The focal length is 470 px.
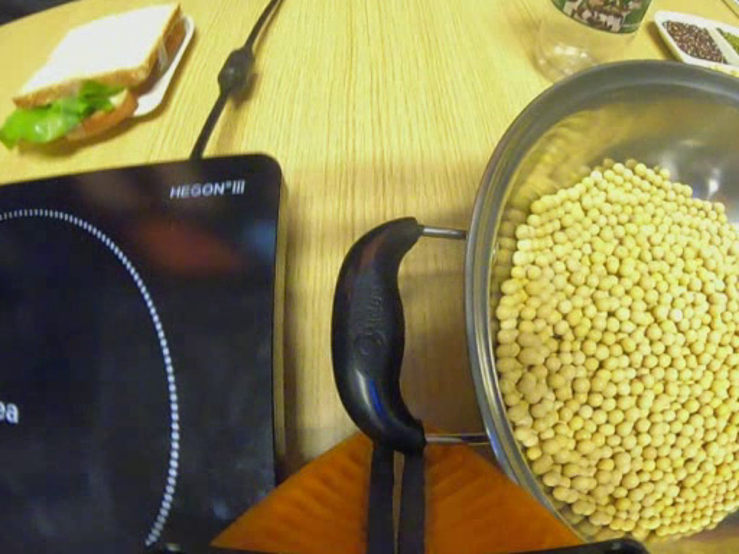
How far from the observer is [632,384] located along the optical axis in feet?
0.55

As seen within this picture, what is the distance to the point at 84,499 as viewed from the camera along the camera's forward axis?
12.3 cm

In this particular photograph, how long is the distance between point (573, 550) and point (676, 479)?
0.13 metres

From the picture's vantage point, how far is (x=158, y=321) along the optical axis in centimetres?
15.6

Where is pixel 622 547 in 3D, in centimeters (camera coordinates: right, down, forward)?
(4.9, 6.3, 6.6)

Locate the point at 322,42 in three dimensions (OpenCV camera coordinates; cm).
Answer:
(-3.6, -18.9, 28.9)

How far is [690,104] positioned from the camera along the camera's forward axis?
176 millimetres

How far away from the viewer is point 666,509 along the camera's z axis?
0.15 m

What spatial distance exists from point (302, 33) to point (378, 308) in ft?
0.92

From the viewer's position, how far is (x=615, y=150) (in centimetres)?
19.7

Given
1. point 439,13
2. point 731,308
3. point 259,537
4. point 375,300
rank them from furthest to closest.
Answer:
point 439,13 > point 731,308 > point 375,300 > point 259,537

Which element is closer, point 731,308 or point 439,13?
point 731,308

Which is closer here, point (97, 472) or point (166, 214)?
point (97, 472)

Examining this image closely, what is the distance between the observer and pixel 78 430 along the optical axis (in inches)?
5.32

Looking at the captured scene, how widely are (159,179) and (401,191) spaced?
11.8 cm

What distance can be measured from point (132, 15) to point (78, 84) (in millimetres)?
103

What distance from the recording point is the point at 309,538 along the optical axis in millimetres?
86

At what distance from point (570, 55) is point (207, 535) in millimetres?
330

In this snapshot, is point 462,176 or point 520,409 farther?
point 462,176

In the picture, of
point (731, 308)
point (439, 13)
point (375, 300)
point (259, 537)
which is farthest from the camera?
point (439, 13)

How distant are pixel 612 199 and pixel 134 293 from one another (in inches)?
8.51

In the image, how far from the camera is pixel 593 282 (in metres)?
0.19

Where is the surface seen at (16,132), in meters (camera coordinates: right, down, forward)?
(-0.242, -0.104, 0.230)
